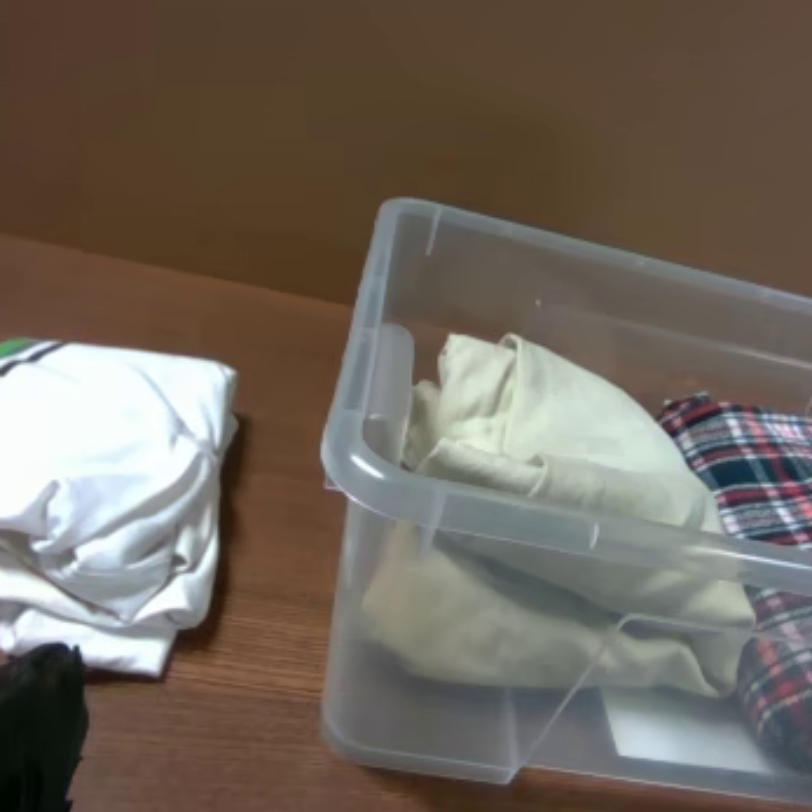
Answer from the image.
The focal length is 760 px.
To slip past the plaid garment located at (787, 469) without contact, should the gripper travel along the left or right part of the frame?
left
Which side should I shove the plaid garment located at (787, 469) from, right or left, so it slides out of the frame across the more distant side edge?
right
